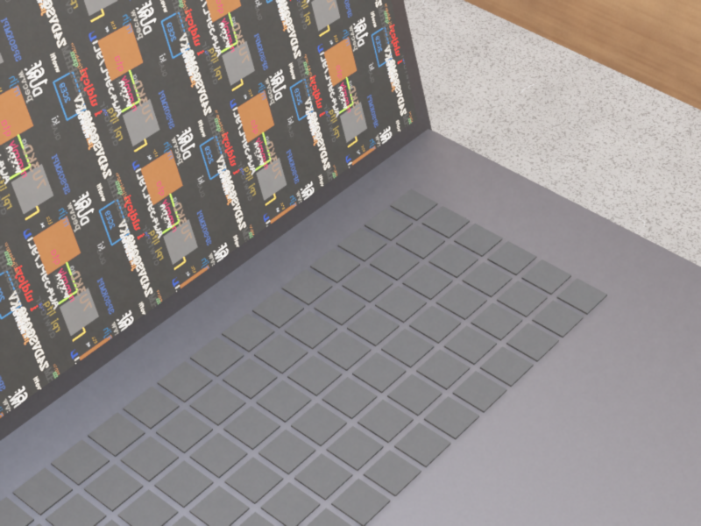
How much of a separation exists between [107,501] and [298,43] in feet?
0.74

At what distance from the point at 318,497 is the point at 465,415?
7.2 centimetres

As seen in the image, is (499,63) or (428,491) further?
(499,63)

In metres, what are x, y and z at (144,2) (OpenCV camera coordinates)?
(-0.083, -0.105, 0.572)

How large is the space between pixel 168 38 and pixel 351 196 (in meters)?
0.14

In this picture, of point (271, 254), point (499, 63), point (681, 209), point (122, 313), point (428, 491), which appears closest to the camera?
point (428, 491)

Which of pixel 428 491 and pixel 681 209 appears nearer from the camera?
pixel 428 491

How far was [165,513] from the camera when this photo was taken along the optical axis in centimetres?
53.6

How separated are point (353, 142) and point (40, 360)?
0.19 m

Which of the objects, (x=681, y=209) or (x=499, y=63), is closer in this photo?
(x=681, y=209)

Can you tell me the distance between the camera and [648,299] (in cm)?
62.9

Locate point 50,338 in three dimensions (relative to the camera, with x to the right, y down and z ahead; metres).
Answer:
(-0.120, 0.030, 0.570)

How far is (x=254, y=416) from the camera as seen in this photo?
1.879 feet

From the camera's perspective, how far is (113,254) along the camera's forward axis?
586 millimetres

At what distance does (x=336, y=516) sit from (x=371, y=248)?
0.15 m

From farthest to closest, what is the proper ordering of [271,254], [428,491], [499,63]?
[499,63] > [271,254] > [428,491]

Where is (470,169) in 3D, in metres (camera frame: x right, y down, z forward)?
(0.058, -0.046, 0.695)

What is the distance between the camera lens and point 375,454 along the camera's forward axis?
560mm

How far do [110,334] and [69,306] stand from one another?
2.6 cm

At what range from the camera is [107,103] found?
0.57 m

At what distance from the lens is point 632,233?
662mm

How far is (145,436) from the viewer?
0.56 meters

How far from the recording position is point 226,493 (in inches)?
21.41
